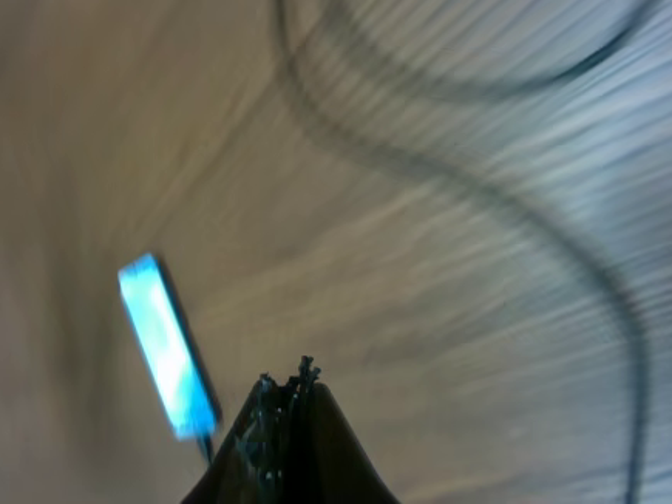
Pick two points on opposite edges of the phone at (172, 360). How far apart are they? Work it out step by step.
True span ≈ 17.0 cm
Edges: (134, 262), (202, 436)
Span in pixels = √((202 − 134)² + (436 − 262)²) = 187 px
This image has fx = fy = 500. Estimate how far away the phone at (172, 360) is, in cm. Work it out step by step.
Distance = focal length × true span / span in pixels = 500 × 17.0 / 187 = 45.5 cm
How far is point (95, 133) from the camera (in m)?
0.484
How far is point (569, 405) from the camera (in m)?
0.249
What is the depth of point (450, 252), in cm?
27.5
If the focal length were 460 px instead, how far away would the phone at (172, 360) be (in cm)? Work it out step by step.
Distance = focal length × true span / span in pixels = 460 × 17.0 / 187 = 41.8 cm
